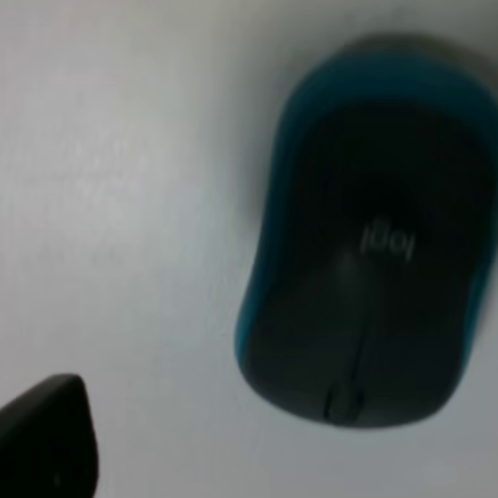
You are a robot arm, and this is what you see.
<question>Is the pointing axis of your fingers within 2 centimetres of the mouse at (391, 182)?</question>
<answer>no</answer>
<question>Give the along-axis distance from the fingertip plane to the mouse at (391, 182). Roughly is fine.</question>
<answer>4 centimetres</answer>
